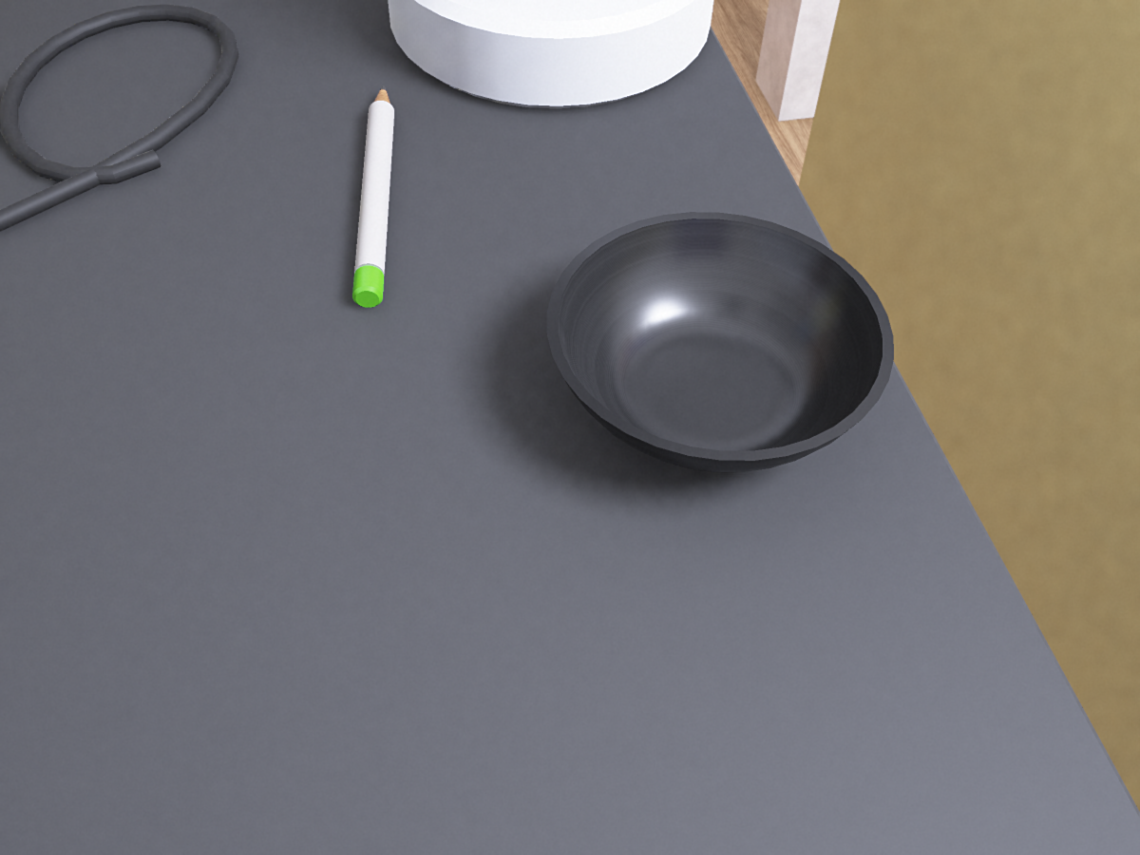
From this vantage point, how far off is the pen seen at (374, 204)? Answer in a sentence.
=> The distance between the lens and the pen seen at (374, 204) is 15 inches.
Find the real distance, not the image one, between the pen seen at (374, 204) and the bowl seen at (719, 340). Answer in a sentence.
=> Taking depth into account, the pen seen at (374, 204) and the bowl seen at (719, 340) are 5 inches apart.
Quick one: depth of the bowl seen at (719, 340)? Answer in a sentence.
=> Seen from the camera, the bowl seen at (719, 340) lies at a depth of 14 inches.
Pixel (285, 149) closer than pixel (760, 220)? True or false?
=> False.
